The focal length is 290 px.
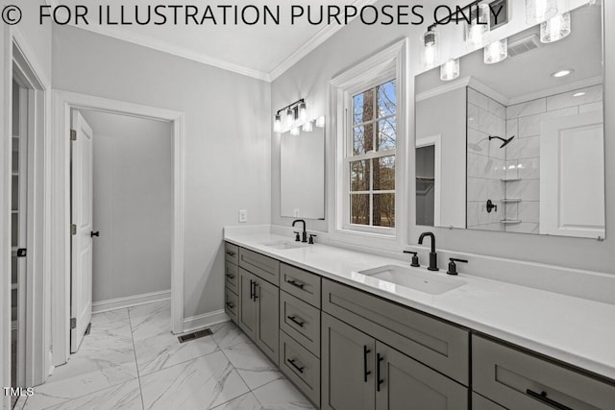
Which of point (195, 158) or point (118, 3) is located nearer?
point (118, 3)

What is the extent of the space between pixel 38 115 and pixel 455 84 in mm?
2581

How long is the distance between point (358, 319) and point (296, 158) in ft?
5.87

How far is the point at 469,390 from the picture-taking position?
0.92 metres

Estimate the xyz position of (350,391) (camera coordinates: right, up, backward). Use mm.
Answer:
(199, -869, -1368)

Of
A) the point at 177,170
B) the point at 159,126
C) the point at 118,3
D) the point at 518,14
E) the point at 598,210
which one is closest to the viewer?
the point at 598,210

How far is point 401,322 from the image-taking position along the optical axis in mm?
1130

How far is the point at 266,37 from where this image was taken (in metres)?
2.53

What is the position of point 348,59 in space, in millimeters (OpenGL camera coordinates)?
(310, 1110, -2230)

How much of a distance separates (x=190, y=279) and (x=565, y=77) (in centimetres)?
291

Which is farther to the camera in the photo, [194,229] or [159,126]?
[159,126]

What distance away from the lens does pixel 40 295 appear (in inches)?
75.7

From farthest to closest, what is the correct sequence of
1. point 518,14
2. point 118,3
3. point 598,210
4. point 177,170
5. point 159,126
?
point 159,126, point 177,170, point 118,3, point 518,14, point 598,210

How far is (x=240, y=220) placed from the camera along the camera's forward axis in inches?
119

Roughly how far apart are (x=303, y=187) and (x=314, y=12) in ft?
4.57

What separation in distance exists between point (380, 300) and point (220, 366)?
151 cm

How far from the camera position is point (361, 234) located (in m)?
2.10

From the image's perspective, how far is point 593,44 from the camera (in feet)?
3.69

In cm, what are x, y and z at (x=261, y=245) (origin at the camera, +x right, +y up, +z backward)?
(-37, -33, -240)

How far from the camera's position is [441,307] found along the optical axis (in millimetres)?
996

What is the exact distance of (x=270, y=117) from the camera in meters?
3.22

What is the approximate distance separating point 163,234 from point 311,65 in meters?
2.54

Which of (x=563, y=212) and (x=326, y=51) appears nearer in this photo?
(x=563, y=212)
